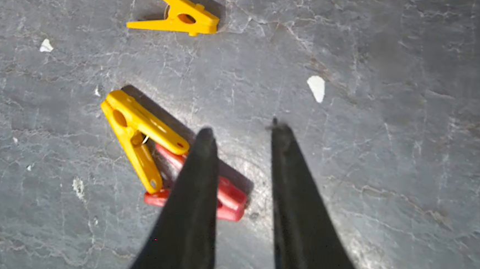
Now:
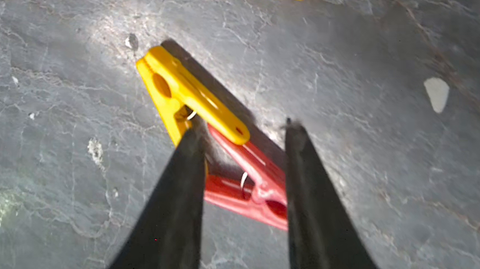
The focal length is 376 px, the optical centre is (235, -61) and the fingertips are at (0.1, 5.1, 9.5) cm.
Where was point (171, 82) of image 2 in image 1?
[127, 114]
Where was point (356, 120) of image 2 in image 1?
[264, 121]
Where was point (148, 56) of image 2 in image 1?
[109, 97]
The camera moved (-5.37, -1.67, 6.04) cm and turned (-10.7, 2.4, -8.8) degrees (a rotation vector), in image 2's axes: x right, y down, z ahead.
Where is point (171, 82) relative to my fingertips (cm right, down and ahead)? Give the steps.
Match in image 1: (127, 114)
Lens distortion: small
Corrected for the turn = (127, 114) rotated by (10.7, -2.4, 8.8) degrees = (98, 18)
Shift in x = 98 - 171 = -73 px
Pixels from centre = 98 - 235 = -137 px
Depth = (focal length * move right - pixels from centre * move ahead) / shift = (376 * (-5.37) - (-137) * 6.04) / (-73) = (-2019.12 - (-827.48)) / (-73) = -1191.64 / (-73) = 16.3 cm
Right of the camera ~ -2.8 cm
Down from the camera ~ 5.8 cm
From the fingertips = (right, down, depth) - fingertips = (-2.8, 5.8, 16.3) - (0.1, 5.1, 9.5) = (-2.9, 0.7, 6.8) cm
Would closing now pinch that exact spot? no
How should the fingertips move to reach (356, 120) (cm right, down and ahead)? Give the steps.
Match in image 1: (264, 121)
Lens distortion: small
Corrected for the turn = (264, 121) rotated by (10.7, -2.4, 8.8) degrees = (226, 42)
Shift in x = 226 - 356 = -130 px
Pixels from centre = 226 - 235 = -9 px
Depth = (focal length * move right - pixels from centre * move ahead) / shift = (376 * (-5.37) - (-9) * 6.04) / (-130) = (-2019.12 - (-54.36)) / (-130) = -1964.76 / (-130) = 15.1 cm
Right of the camera ~ 4.9 cm
Down from the camera ~ 6.9 cm
From the fingertips = (right, down, depth) - fingertips = (4.9, 6.9, 15.1) - (0.1, 5.1, 9.5) = (4.8, 1.8, 5.6) cm
Would closing now pinch that exact spot? no
